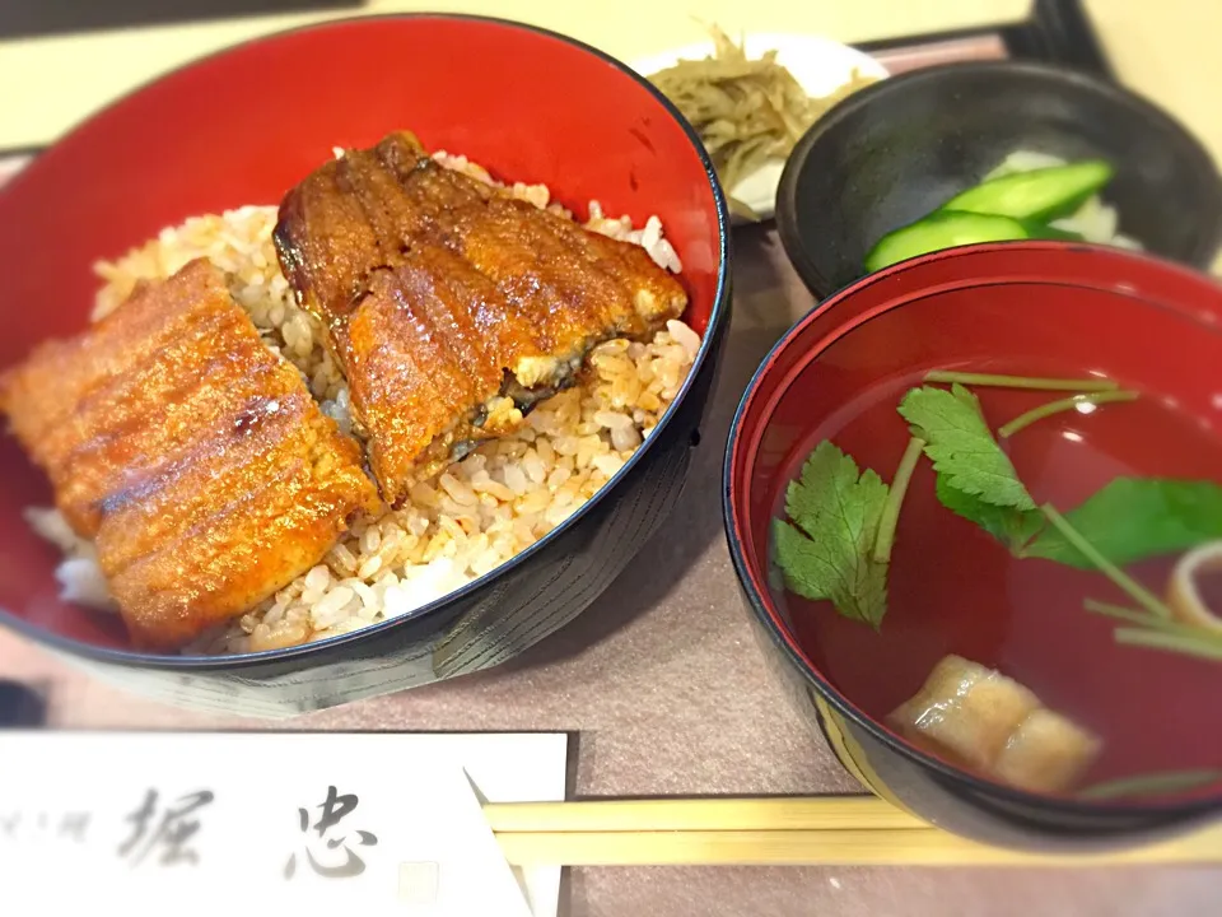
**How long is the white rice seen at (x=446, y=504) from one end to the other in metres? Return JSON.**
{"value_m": 0.134}

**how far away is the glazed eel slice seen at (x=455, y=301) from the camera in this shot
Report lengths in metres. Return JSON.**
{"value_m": 0.240}

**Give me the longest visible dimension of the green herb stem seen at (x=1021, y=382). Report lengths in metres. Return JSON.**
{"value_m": 0.035}

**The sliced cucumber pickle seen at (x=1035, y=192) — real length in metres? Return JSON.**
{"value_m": 0.039}

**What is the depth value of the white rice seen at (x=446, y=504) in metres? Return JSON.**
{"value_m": 0.236}

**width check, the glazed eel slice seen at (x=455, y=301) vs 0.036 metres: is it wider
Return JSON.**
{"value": true}

